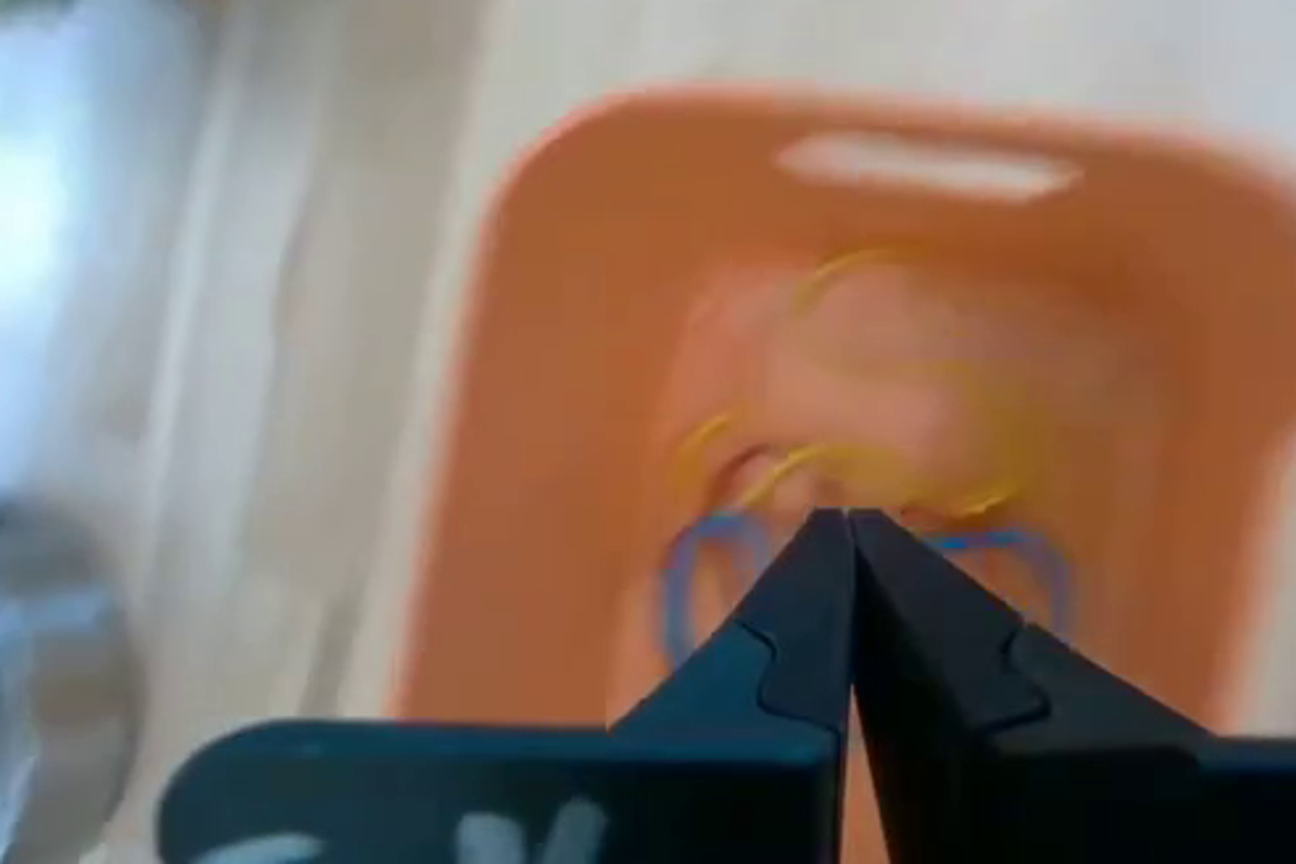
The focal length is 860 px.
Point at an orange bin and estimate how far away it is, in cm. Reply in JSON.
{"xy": [799, 270], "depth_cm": 21.1}
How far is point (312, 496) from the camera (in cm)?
25.2
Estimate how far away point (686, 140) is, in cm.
15.2
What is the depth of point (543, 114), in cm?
23.7
